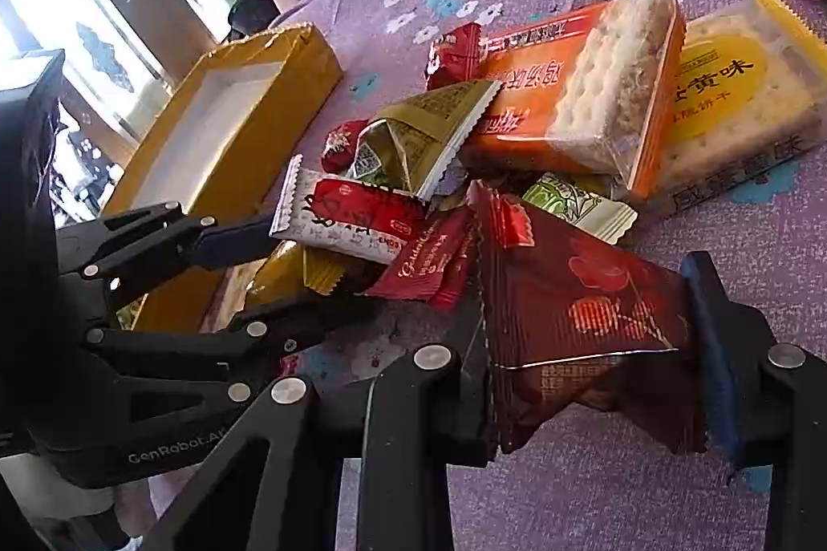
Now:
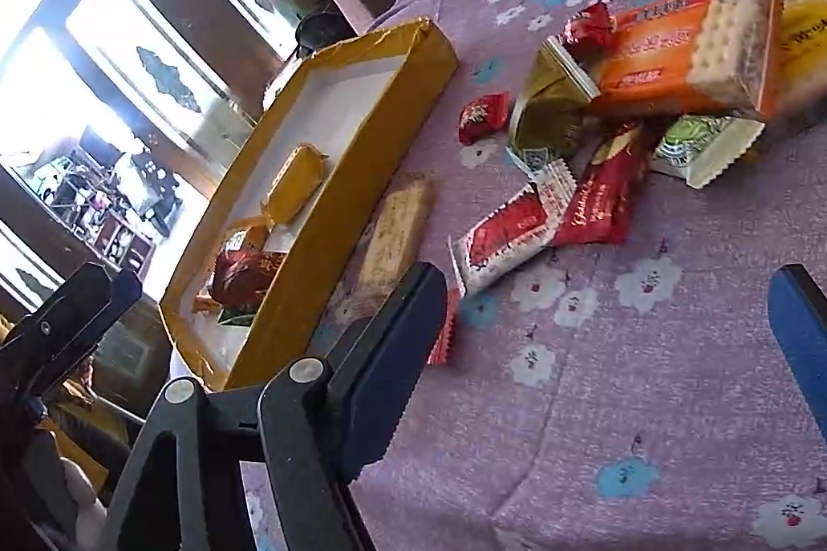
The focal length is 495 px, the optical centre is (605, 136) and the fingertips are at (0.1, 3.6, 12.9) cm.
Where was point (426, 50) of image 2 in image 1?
[303, 60]
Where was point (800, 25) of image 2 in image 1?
[704, 66]
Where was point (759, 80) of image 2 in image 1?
[635, 146]
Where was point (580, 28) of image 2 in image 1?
[440, 55]
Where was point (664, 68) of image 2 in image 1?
[525, 115]
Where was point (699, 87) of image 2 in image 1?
[559, 147]
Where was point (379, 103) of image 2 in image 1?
[250, 115]
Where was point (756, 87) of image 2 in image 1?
[630, 156]
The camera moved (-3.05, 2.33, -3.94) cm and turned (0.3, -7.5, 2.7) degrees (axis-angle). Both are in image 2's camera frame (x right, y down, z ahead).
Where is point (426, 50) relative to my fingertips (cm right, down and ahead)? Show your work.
Match in image 1: (303, 60)
Lens distortion: too large to triangulate
Depth ≈ 34.2 cm
Right of the camera ≈ -13.1 cm
Down from the camera ≈ -6.3 cm
From the fingertips = (right, down, depth) - fingertips = (-13.1, -6.3, 34.2) - (0.1, 3.6, 12.9) = (-13.2, -9.9, 21.3) cm
If I closed now, would that point be between the fingertips? no
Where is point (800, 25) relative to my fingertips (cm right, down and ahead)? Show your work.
Match in image 1: (704, 66)
Lens distortion: too large to triangulate
Depth ≈ 20.2 cm
Right of the camera ≈ 8.6 cm
Down from the camera ≈ -4.9 cm
From the fingertips = (right, down, depth) - fingertips = (8.6, -4.9, 20.2) - (0.1, 3.6, 12.9) = (8.5, -8.5, 7.3) cm
If I closed now, would that point be between the fingertips? no
